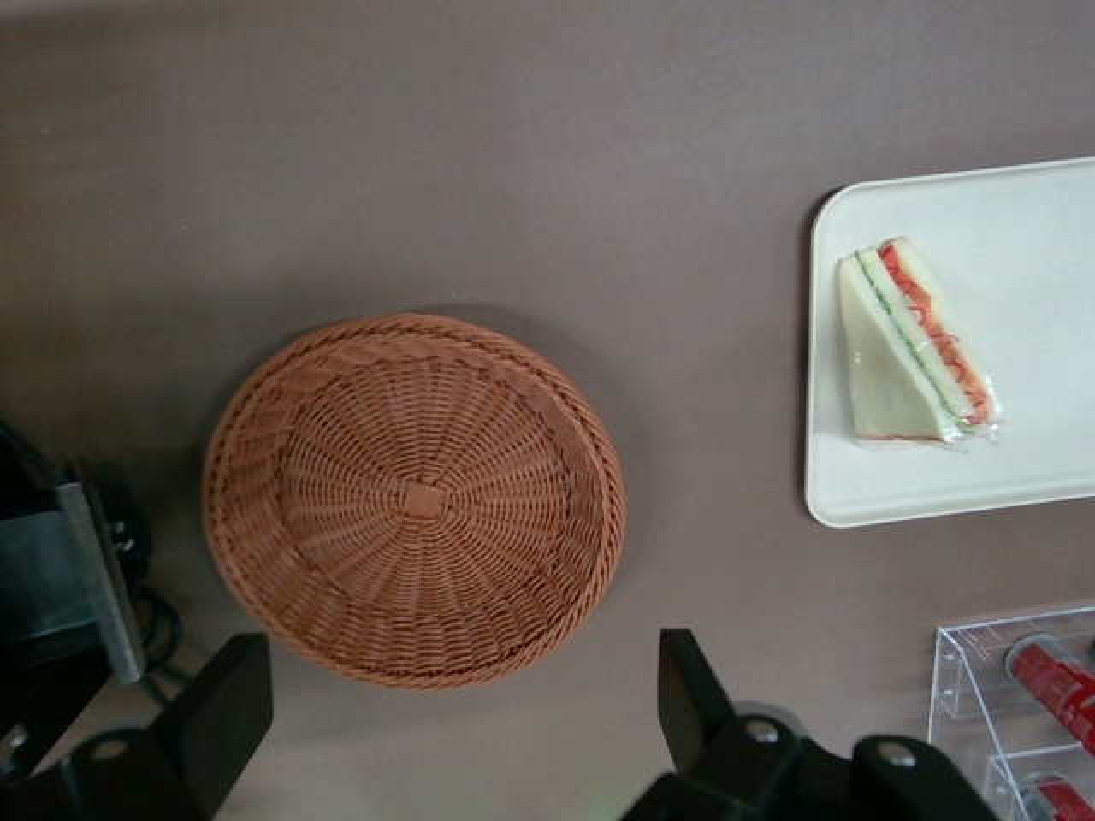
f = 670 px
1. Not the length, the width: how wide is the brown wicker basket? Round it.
About 29 cm.
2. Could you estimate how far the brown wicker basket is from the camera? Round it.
About 50 cm.
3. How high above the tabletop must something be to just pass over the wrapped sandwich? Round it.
About 8 cm.
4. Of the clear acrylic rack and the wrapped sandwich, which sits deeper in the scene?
The clear acrylic rack.
